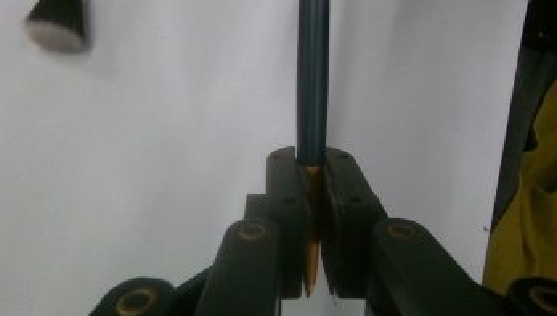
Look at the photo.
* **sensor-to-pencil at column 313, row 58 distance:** 3.5 in
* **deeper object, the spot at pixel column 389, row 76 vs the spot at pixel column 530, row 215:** The spot at pixel column 530, row 215
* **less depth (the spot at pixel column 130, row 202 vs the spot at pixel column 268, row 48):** The spot at pixel column 130, row 202
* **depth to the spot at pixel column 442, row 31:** 7.5 in
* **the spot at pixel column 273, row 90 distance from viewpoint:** 6.9 in
